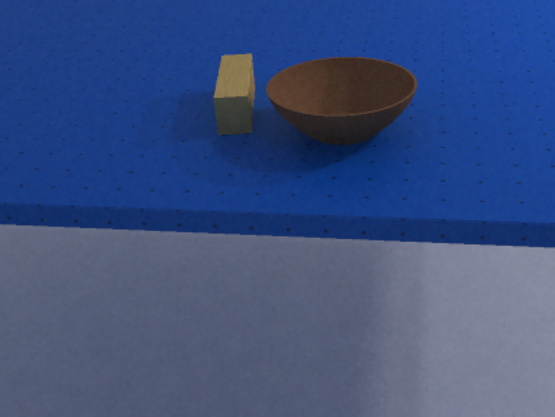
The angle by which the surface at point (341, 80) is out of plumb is 38 deg.
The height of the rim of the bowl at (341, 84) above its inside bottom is 5.9 cm.
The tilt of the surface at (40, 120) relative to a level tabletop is 0 deg.
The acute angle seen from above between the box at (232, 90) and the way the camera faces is 3 deg.
